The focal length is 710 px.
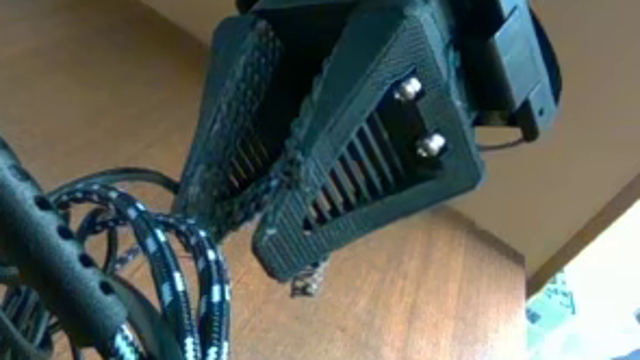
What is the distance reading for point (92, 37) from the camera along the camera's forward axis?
0.86 metres

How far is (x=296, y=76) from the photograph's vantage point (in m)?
0.25

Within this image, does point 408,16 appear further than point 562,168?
No

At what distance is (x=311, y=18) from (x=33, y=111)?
1.724 feet

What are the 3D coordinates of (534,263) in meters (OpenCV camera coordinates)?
(0.288, 0.116, 1.029)

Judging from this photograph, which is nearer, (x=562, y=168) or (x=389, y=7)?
(x=389, y=7)

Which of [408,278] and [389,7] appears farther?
[408,278]

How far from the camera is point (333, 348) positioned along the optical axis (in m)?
0.64

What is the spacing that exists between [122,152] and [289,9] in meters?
0.51

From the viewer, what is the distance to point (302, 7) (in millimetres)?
227

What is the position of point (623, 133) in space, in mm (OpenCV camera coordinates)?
(364, -56, 938)

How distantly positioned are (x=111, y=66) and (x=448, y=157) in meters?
0.70

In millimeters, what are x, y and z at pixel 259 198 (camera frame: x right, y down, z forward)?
(-21, 6, 232)

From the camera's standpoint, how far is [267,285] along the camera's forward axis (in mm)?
660

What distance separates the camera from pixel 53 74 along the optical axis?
74.3 centimetres

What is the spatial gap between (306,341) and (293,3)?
1.450 ft

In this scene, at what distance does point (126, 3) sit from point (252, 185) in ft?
2.81

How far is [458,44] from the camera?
21.2cm

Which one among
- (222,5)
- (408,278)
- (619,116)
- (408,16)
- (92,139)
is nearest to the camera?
(408,16)

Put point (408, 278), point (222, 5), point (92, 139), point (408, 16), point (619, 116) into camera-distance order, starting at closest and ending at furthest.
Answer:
point (408, 16)
point (92, 139)
point (408, 278)
point (619, 116)
point (222, 5)

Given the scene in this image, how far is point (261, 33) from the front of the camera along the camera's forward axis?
0.23 m

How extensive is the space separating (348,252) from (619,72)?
15.84 inches

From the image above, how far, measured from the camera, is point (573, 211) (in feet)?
3.25
